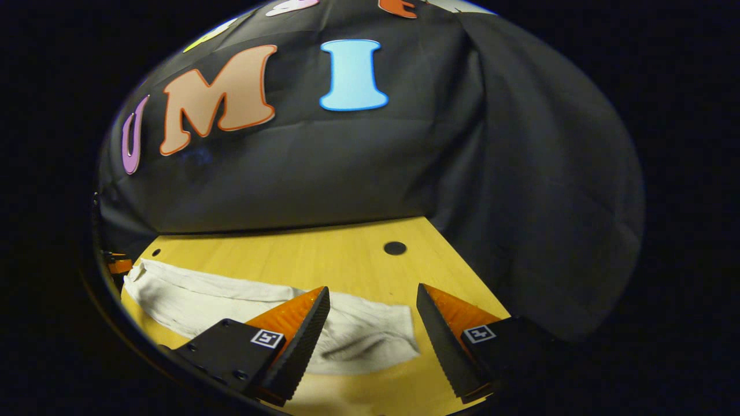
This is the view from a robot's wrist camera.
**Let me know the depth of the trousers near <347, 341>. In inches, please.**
8 in

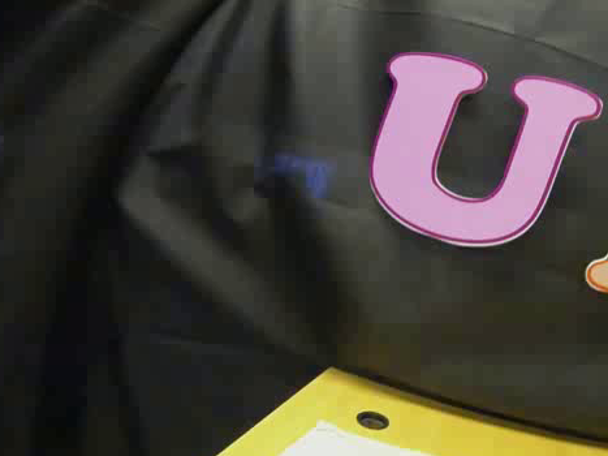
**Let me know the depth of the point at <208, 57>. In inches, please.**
27 in

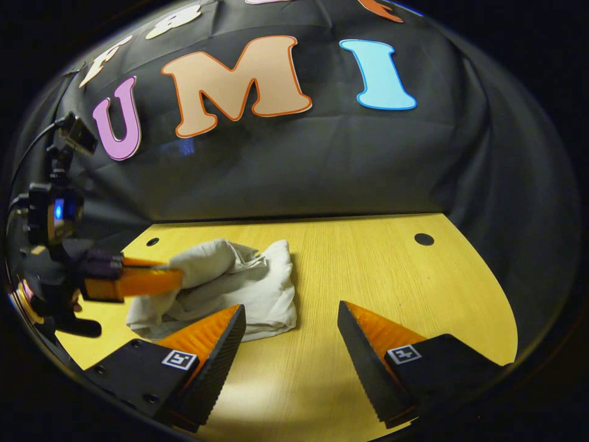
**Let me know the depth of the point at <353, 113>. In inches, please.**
15 in

